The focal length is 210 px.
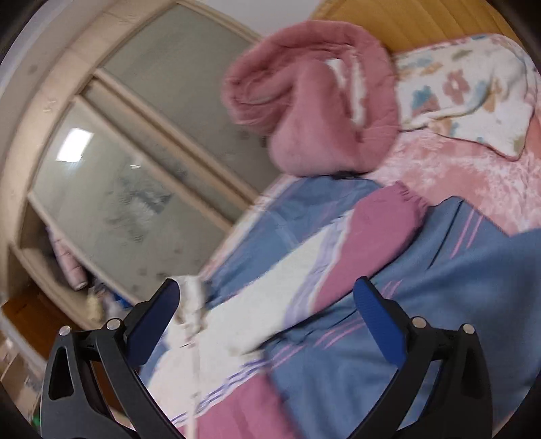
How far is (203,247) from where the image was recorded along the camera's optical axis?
1.143 metres

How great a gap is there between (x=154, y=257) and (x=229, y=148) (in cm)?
76.4

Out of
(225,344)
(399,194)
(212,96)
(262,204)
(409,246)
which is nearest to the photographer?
(409,246)

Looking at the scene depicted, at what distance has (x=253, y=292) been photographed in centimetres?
38.9

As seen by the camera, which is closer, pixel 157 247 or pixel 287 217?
pixel 287 217

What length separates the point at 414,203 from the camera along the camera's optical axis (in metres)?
0.234

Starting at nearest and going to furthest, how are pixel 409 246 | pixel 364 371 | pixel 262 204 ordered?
pixel 364 371 → pixel 409 246 → pixel 262 204

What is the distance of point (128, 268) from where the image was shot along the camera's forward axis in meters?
1.045

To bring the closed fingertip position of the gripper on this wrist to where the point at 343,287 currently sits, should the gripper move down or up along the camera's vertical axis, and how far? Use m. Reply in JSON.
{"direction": "down", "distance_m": 0.050}

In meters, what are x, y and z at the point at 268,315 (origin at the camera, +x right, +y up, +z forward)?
(0.002, -0.155, 0.312)

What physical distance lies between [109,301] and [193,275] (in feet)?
2.479

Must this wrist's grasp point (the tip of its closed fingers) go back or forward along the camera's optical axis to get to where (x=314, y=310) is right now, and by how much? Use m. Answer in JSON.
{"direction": "forward", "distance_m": 0.122}

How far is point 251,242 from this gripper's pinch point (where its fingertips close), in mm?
555

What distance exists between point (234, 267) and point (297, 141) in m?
0.435

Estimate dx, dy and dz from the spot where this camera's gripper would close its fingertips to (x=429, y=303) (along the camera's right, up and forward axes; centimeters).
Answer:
(16.0, -4.7, 1.8)

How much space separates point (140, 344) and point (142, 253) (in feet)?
3.989

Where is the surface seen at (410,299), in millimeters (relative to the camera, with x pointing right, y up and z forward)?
(152, -84, 170)

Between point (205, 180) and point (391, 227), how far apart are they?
1023 mm

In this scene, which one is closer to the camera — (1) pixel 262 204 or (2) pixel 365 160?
(2) pixel 365 160

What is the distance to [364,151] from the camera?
43.4cm

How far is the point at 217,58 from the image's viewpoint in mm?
938

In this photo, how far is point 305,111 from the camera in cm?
50.1

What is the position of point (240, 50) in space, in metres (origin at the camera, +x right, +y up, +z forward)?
(-0.163, 1.044, 0.961)

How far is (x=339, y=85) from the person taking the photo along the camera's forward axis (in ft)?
1.538

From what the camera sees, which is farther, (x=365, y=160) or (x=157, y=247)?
(x=157, y=247)

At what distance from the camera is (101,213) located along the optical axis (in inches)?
37.27

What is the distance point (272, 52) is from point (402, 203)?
0.632 meters
